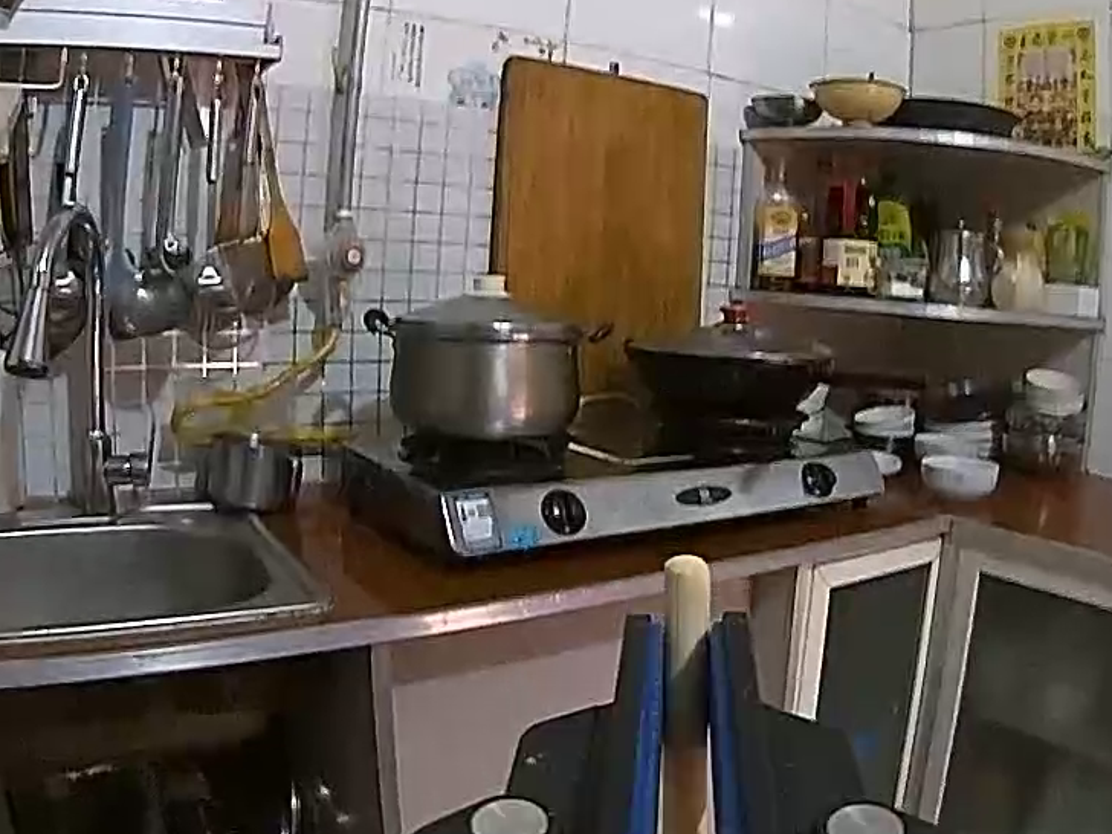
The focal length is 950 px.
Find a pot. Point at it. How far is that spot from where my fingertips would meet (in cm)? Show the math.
Where the fingertips would meet: pixel (681, 659), depth: about 13.1 cm
Pot: pixel (729, 367), depth: about 134.0 cm
Ahead = object depth - fingertip depth = 134.0 - 13.1 = 120.9 cm
Right of the fingertips: about 6.5 cm
Down from the fingertips: about -9.9 cm
Straight-line distance = sqrt(ahead^2 + right^2 + down^2) = sqrt(120.9^2 + 6.5^2 + (-9.9)^2) = 121.5 cm
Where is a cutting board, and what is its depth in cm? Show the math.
Pixel: (602, 159)
Edges: (589, 391), (606, 74)
Size in the image = sqrt((606 - 589)^2 + (391 - 74)^2) = 317 px
Actual size: about 56.2 cm
Distance = focal length * actual size / size in the image = 950 * 56.2 / 317 = 168.4 cm
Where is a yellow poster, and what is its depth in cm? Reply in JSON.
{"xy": [1044, 63], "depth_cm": 185.6}
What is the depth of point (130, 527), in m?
1.031
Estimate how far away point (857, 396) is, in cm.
203.0
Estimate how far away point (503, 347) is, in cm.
112.3
